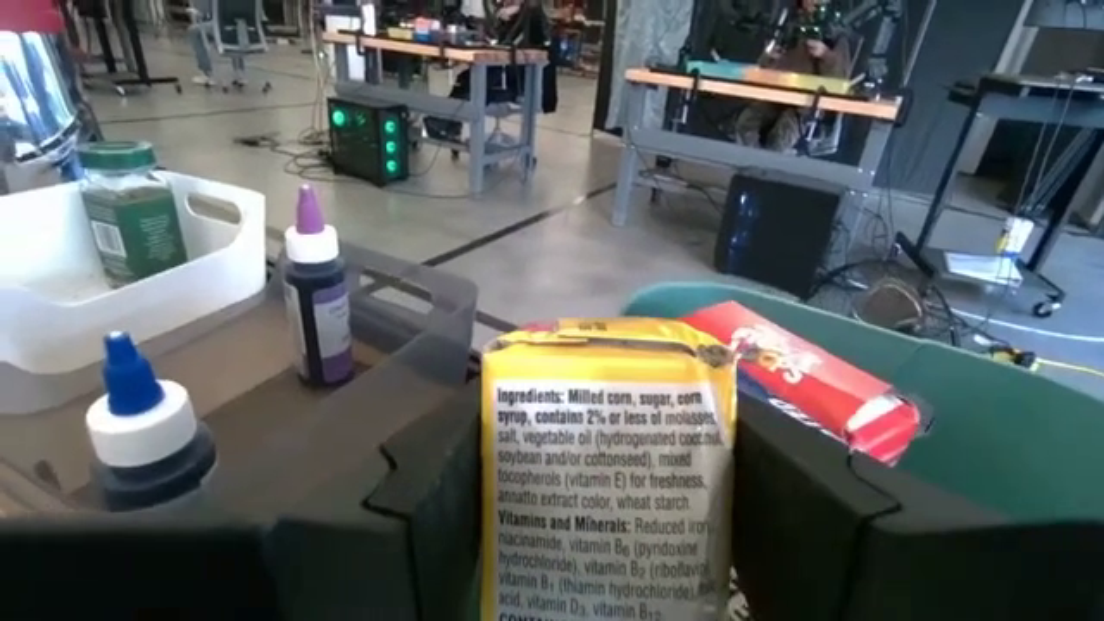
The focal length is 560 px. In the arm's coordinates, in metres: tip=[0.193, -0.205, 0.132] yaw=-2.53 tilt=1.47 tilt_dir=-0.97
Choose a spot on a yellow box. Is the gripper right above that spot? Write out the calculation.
Yellow box: at (604, 475)
Spot straight below the gripper: (602, 402)
Offset right in the image ≈ -0.002 m
Offset up in the image ≈ -0.025 m
Image right, in the arm's axes = (cos(yaw), sin(yaw)) = (cos(-2.53), sin(-2.53)) = (-0.819, -0.574)
Image up, in the arm's axes = (-sin(yaw), cos(yaw)) = (0.574, -0.819)
Move = offset right × image right + offset up × image up = -0.002 × (-0.819, -0.574) + (-0.025) × (0.574, -0.819) = (-0.013, 0.022) m
Goal = tip + move = (0.193, -0.205) + (-0.013, 0.022) = (0.180, -0.183) m
Length of the move = √((-0.013)² + 0.022²) = 0.026 m
Lined up (within 0.02 m)? 0.026 ≥ 0.02, so no
